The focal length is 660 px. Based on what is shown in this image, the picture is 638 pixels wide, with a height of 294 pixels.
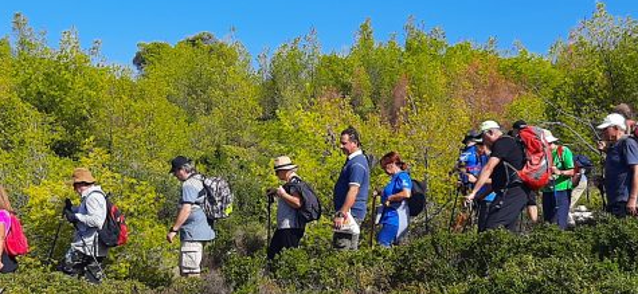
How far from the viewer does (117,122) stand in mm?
15308

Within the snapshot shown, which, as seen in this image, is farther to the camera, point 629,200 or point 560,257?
point 629,200

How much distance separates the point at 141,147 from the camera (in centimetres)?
1403

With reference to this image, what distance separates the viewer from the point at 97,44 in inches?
666

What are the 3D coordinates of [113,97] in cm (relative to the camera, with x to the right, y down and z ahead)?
(-482, -117, 1554)

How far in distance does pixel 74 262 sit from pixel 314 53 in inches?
1144

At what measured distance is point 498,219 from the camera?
6.09 meters

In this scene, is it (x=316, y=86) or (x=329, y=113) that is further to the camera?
(x=316, y=86)

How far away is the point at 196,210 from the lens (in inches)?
261

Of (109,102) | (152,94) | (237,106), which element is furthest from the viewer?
(237,106)

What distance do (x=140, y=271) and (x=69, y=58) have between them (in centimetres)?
989

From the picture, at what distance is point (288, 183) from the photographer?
6293mm

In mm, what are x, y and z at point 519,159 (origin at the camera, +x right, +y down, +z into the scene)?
(1746, 105, 5819)

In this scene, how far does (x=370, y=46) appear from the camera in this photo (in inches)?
1382

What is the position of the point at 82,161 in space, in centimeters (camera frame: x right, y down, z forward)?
(-276, 17, 774)

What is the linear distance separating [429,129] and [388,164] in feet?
10.8

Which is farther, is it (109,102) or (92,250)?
(109,102)

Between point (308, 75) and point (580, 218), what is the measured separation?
2632cm

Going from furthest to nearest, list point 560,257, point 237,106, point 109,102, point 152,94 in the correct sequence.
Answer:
point 237,106 > point 152,94 > point 109,102 > point 560,257

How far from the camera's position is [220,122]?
22369 mm

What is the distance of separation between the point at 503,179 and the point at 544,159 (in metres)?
0.46

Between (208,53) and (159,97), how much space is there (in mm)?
15136

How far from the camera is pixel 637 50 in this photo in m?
14.7
